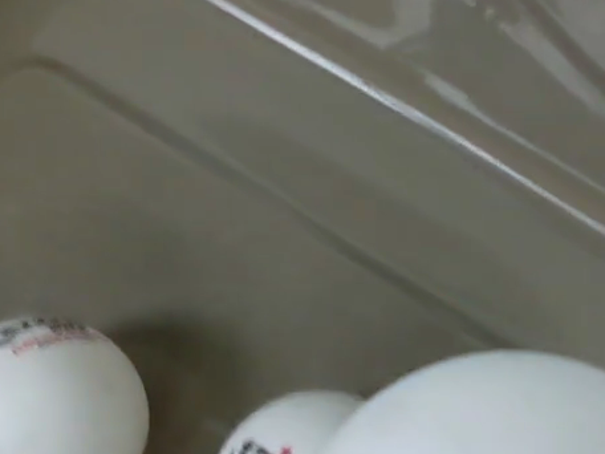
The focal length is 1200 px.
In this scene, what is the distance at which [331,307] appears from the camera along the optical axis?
0.798 feet

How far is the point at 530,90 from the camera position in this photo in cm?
23.3

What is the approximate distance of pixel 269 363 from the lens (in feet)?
0.799

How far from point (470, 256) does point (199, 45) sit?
7.5cm

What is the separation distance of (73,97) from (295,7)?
5.1 cm

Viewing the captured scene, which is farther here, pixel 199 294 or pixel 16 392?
pixel 199 294

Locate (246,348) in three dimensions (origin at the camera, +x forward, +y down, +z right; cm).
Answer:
(24.5, 2.5, -1.1)

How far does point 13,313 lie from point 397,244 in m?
0.081

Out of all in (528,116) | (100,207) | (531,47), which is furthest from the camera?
(100,207)

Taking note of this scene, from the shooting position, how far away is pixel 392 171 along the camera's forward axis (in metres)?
0.247

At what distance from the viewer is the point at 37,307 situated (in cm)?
25.9

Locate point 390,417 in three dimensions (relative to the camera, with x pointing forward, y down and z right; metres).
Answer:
(0.098, 0.016, 0.007)

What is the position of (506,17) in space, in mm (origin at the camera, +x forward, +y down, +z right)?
(213, -37, 36)

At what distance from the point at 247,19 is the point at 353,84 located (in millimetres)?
28

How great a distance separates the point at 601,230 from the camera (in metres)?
0.233

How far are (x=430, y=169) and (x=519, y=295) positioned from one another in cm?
3.2

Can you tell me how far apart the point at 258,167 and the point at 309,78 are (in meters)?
0.022

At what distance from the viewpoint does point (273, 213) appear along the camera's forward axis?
0.251m

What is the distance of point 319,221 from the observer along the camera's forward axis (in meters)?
0.248

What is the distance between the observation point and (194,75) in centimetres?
26.2

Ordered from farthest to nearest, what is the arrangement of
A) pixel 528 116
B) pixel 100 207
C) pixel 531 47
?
pixel 100 207 → pixel 528 116 → pixel 531 47

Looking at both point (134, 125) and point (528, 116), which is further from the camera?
point (134, 125)
